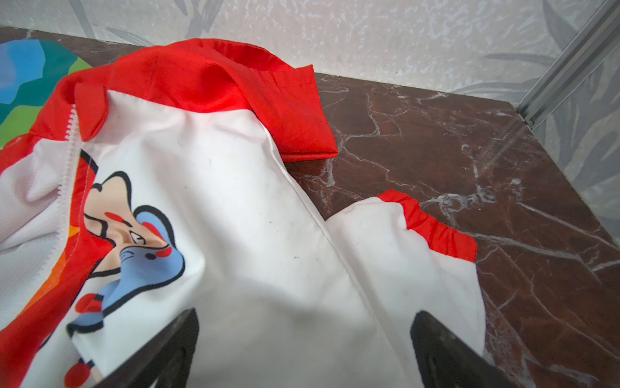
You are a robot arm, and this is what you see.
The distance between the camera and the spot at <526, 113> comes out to 37.2 centimetres.
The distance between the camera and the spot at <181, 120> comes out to 16.2 centimetres.
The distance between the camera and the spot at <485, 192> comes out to 23.2 centimetres.
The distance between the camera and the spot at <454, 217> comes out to 21.0 centimetres.
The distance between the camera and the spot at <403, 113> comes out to 31.0 centimetres.
